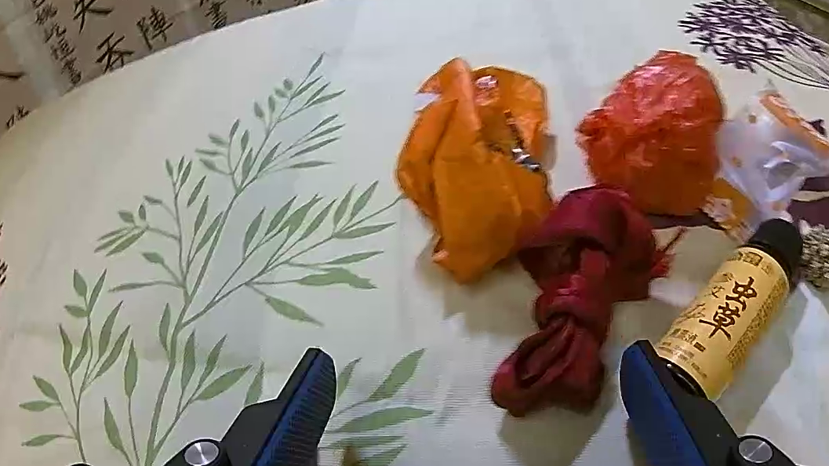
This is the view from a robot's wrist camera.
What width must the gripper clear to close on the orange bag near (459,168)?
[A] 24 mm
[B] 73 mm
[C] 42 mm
C
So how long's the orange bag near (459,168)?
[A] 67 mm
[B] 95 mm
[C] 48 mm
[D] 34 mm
A
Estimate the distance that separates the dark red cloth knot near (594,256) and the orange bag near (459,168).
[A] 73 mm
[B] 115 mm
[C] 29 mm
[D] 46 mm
D
